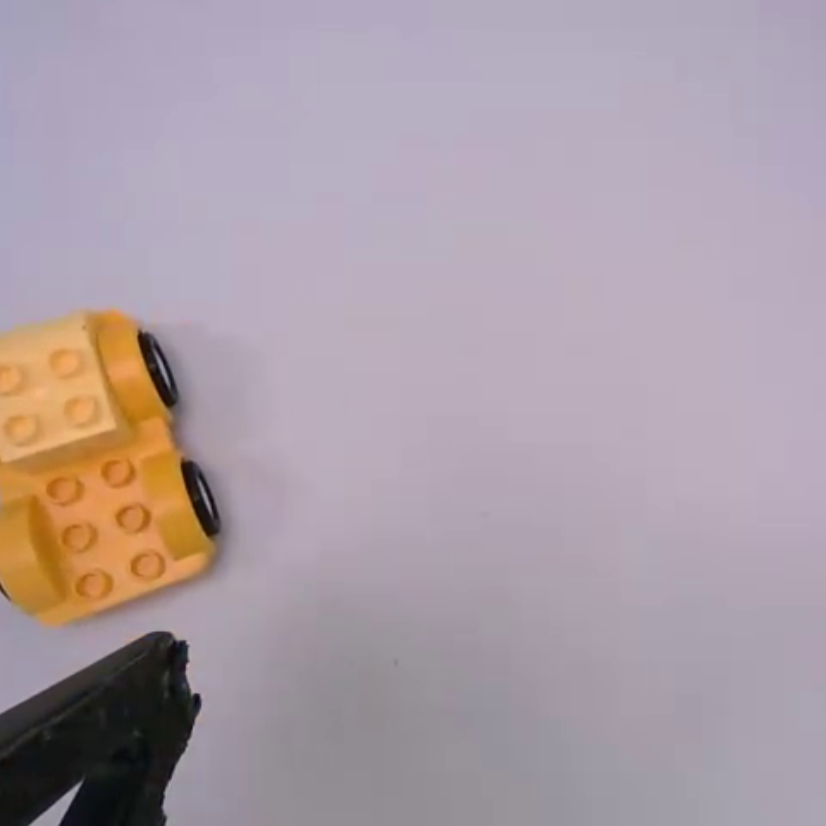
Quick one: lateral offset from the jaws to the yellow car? left by 12.8 cm
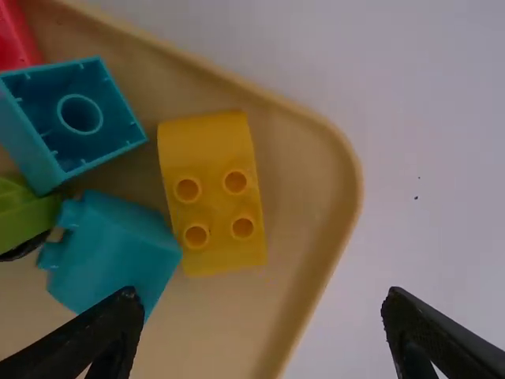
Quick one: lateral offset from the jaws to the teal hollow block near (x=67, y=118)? left by 6.3 cm
